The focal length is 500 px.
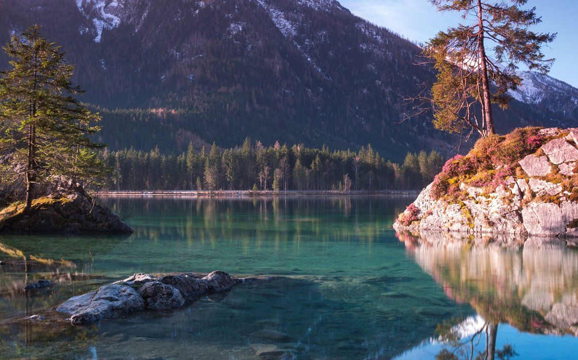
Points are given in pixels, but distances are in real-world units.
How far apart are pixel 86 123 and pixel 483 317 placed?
26.9 m

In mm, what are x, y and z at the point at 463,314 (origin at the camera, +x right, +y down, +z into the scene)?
(3521, 2747, 10340)

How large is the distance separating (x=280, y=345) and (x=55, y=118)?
24.2 metres

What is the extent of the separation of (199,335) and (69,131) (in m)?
22.3

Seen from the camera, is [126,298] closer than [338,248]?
Yes

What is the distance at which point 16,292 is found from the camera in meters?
11.7

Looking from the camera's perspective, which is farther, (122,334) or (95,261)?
(95,261)

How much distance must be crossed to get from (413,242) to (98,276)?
15.5 metres

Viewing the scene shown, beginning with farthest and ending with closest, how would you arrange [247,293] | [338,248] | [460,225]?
[460,225] → [338,248] → [247,293]

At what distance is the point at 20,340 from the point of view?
7872mm

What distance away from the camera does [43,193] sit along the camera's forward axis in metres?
30.2

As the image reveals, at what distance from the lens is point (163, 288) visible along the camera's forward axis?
440 inches

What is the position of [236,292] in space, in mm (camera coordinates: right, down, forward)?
(-1338, 2847, 12580)

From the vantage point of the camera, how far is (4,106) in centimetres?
2618

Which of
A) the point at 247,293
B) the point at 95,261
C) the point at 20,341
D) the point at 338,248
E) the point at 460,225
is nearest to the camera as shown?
the point at 20,341

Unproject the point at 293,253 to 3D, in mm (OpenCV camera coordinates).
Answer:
(147, 3028, 20408)

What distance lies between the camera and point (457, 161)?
32.1m

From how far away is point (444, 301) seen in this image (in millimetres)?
11647

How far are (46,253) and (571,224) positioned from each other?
2428cm

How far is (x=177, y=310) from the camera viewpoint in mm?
10676

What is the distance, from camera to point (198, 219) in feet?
136

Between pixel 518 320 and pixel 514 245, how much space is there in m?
13.9

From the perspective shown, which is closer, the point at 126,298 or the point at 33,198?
the point at 126,298
